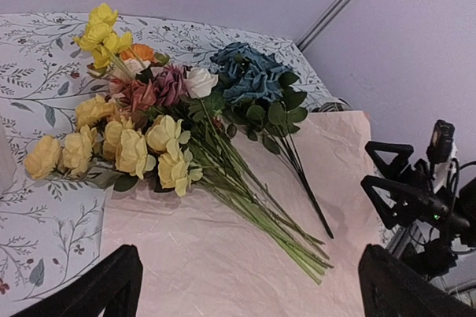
Can you tell me the distance from the gripper's fingers to the yellow flower @ <41, 161>? Roughly is fine. Use a full sentence.
The distance from the fingertips to the yellow flower @ <41, 161> is 275 millimeters.
How far forward along the gripper's axis does the paper @ <212, 267> sit relative to the gripper's fingertips? Roughly is fine. Use a full sentence.
The fingertips would come level with the paper @ <212, 267> after a forward move of 145 millimeters.
In this picture, how far from the camera is the orange flower @ <147, 52>? Roughly is fine. Use a full sentence.
From the look of it, the orange flower @ <147, 52> is 431 millimeters from the camera.
how much left or right till im lined up with the paper @ <212, 267>
Roughly is fine. Use a full sentence.
The lateral move that lines the hand up with the paper @ <212, 267> is 49 millimeters to the left.
I'd like to know the vertical offset, gripper frame, from my fingers' line to the orange flower @ <147, 52>. Roughly is fine. Use a full sentence.
Viewed through the wrist-mounted camera, the orange flower @ <147, 52> is displaced vertically from the gripper's boresight by 20 millimeters up.
Could you work out how far sideways the hand must move to line up with the yellow bloom @ <95, 108>? Roughly is fine. Use a full sentence.
The left-right offset of the yellow bloom @ <95, 108> with respect to the end effector is 199 millimeters to the left.
